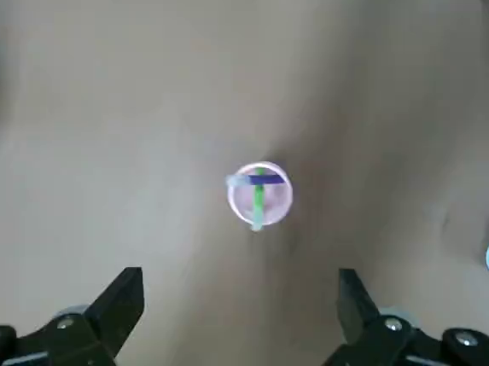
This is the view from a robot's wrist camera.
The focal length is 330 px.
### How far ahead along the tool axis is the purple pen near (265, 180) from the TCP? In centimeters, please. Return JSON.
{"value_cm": 36.7}

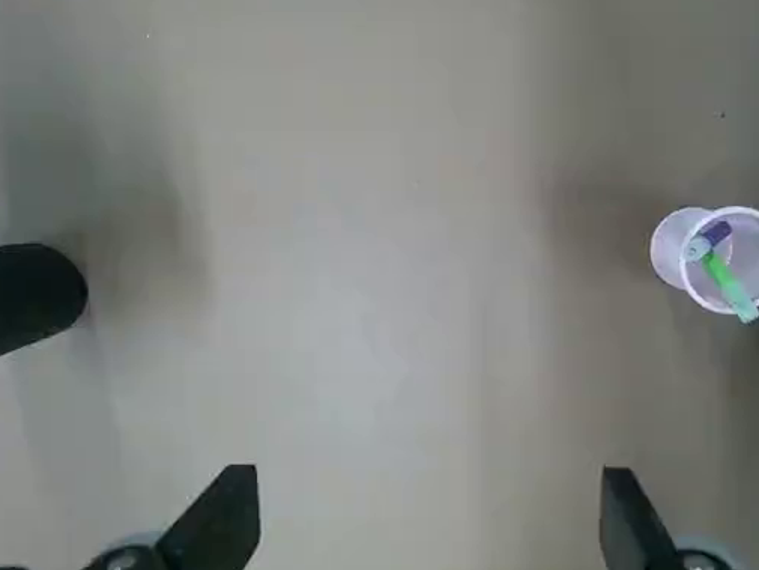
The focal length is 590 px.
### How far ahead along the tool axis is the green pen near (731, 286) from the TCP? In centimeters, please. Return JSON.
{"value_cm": 34.2}

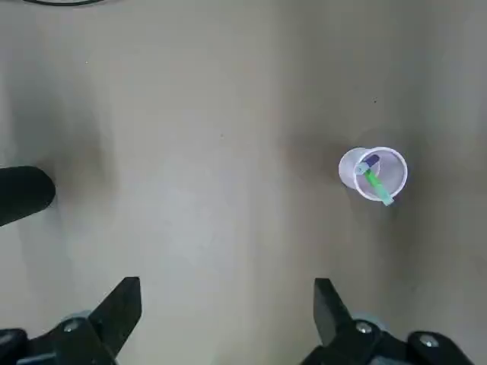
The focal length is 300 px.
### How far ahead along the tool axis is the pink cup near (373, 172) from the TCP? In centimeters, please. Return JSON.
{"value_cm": 37.4}

